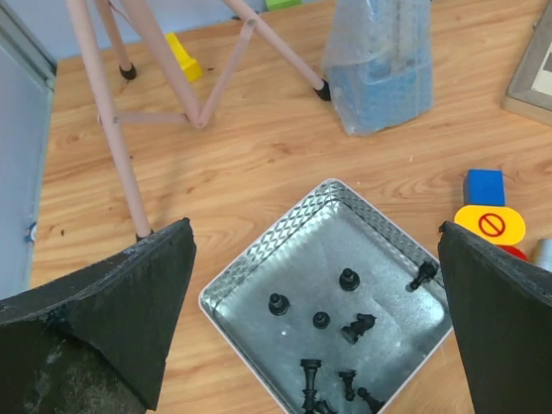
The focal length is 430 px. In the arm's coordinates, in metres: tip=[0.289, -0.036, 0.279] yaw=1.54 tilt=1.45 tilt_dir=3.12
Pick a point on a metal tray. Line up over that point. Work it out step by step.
Metal tray: pixel (261, 265)
Spot straight below the gripper: (353, 361)
Gap right in the picture ≈ -0.088 m
Gap up in the picture ≈ 0.089 m
Picture right, in the arm's axes = (cos(yaw), sin(yaw)) = (cos(1.54), sin(1.54)) = (0.031, 1.000)
Picture up, in the arm's axes = (-sin(yaw), cos(yaw)) = (-1.000, 0.031)
Move = gap right · picture right + gap up · picture up = -0.088 · (0.031, 1.000) + 0.089 · (-1.000, 0.031) = (-0.092, -0.085) m
New position = tip + move = (0.289, -0.036) + (-0.092, -0.085) = (0.197, -0.121) m
Length of the move = √((-0.092)² + (-0.085)²) = 0.125 m
Lined up to begin with (within 0.02 m)? 0.125 ≥ 0.02, so no
